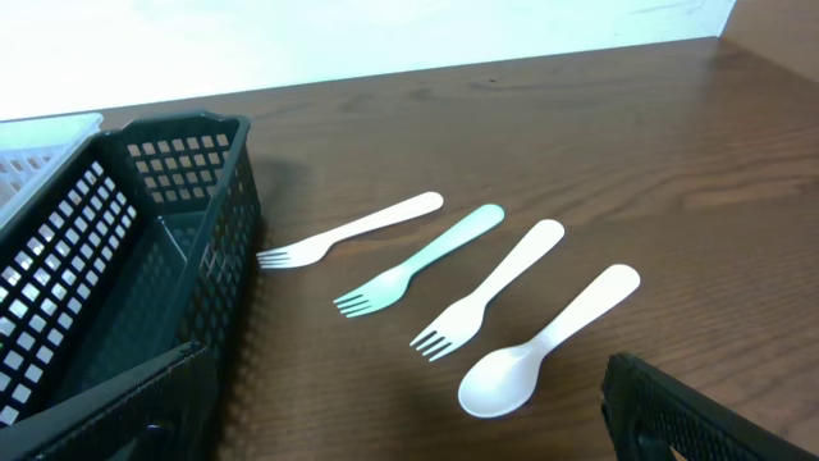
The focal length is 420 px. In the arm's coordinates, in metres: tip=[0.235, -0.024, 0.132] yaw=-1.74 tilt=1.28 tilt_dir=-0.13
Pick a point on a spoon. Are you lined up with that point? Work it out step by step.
Spoon: at (499, 383)
Going straight down, the gripper lands: below the image
Offset right in the image ~ 0.038 m
Offset up in the image ~ 0.072 m
Image right, in the arm's axes = (cos(yaw), sin(yaw)) = (cos(-1.74), sin(-1.74)) = (-0.168, -0.986)
Image up, in the arm's axes = (-sin(yaw), cos(yaw)) = (0.986, -0.168)
Move = offset right * image right + offset up * image up = 0.038 * (-0.168, -0.986) + 0.072 * (0.986, -0.168) = (0.065, -0.050) m
Goal = tip + move = (0.235, -0.024) + (0.065, -0.050) = (0.300, -0.074) m
Length of the move = sqrt(0.065**2 + (-0.050)**2) = 0.082 m
Lined up (within 0.02 m)? 0.082 >= 0.02, so no
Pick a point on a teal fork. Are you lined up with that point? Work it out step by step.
Teal fork: at (381, 290)
Going straight down, the gripper lands: below the image
Offset right in the image ~ -0.033 m
Offset up in the image ~ 0.146 m
Image right, in the arm's axes = (cos(yaw), sin(yaw)) = (cos(-1.74), sin(-1.74)) = (-0.168, -0.986)
Image up, in the arm's axes = (-sin(yaw), cos(yaw)) = (0.986, -0.168)
Move = offset right * image right + offset up * image up = -0.033 * (-0.168, -0.986) + 0.146 * (0.986, -0.168) = (0.149, 0.008) m
Goal = tip + move = (0.235, -0.024) + (0.149, 0.008) = (0.384, -0.016) m
Length of the move = sqrt(0.149**2 + 0.008**2) = 0.149 m
Lined up (within 0.02 m)? 0.149 >= 0.02, so no
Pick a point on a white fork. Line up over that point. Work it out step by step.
White fork: at (453, 328)
Going straight down, the gripper lands: below the image
Offset right in the image ~ 0.015 m
Offset up in the image ~ 0.111 m
Image right, in the arm's axes = (cos(yaw), sin(yaw)) = (cos(-1.74), sin(-1.74)) = (-0.168, -0.986)
Image up, in the arm's axes = (-sin(yaw), cos(yaw)) = (0.986, -0.168)
Move = offset right * image right + offset up * image up = 0.015 * (-0.168, -0.986) + 0.111 * (0.986, -0.168) = (0.107, -0.033) m
Goal = tip + move = (0.235, -0.024) + (0.107, -0.033) = (0.342, -0.057) m
Length of the move = sqrt(0.107**2 + (-0.033)**2) = 0.112 m
Lined up already (within 0.02 m)? 0.112 >= 0.02, so no
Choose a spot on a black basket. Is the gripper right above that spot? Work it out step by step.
Black basket: at (126, 243)
Going straight down, the gripper lands: below the image
Offset right in the image ~ -0.243 m
Offset up in the image ~ 0.193 m
Image right, in the arm's axes = (cos(yaw), sin(yaw)) = (cos(-1.74), sin(-1.74)) = (-0.168, -0.986)
Image up, in the arm's axes = (-sin(yaw), cos(yaw)) = (0.986, -0.168)
Move = offset right * image right + offset up * image up = -0.243 * (-0.168, -0.986) + 0.193 * (0.986, -0.168) = (0.231, 0.207) m
Goal = tip + move = (0.235, -0.024) + (0.231, 0.207) = (0.466, 0.183) m
Length of the move = sqrt(0.231**2 + 0.207**2) = 0.310 m
Lined up (within 0.02 m)? 0.310 >= 0.02, so no
